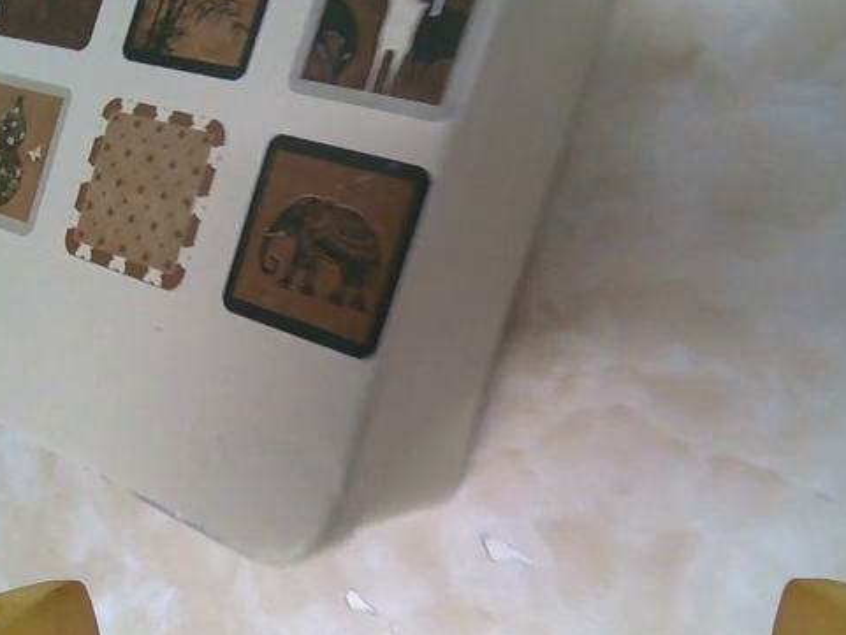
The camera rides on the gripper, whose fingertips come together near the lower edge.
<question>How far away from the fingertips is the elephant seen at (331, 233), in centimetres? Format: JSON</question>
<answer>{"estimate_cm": 7.8}</answer>
